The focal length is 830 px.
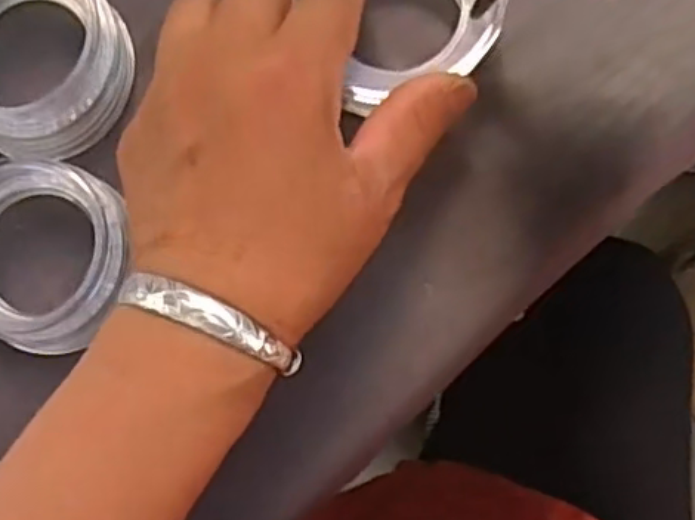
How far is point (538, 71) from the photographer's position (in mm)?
312

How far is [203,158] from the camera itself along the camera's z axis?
0.236m

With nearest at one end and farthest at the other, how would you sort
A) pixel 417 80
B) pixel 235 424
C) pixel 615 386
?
pixel 235 424, pixel 417 80, pixel 615 386

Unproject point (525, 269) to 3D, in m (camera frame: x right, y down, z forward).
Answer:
(0.059, 0.005, 0.300)

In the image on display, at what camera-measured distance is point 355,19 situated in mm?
262

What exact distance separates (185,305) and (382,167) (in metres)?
0.072

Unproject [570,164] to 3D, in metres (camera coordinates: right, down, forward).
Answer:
(0.072, -0.030, 0.304)

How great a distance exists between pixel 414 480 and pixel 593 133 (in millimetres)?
253

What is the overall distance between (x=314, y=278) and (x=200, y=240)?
3.4 centimetres

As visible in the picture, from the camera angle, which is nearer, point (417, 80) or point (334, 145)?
point (334, 145)

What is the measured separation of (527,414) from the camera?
1.758 feet

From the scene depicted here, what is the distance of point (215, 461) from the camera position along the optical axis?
22.6 centimetres

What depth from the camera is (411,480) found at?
1.608ft

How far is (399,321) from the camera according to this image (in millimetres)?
295

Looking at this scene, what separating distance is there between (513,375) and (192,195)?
35.4 centimetres

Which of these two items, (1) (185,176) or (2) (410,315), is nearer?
(1) (185,176)

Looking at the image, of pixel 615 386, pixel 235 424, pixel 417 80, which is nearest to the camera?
pixel 235 424

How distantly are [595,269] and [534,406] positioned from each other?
9.4cm

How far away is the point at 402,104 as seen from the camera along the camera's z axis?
26.5cm

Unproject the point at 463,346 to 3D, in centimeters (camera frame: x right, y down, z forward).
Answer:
(3.9, 3.1, 29.7)

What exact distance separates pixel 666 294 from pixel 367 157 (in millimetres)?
365

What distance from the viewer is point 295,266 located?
0.231m
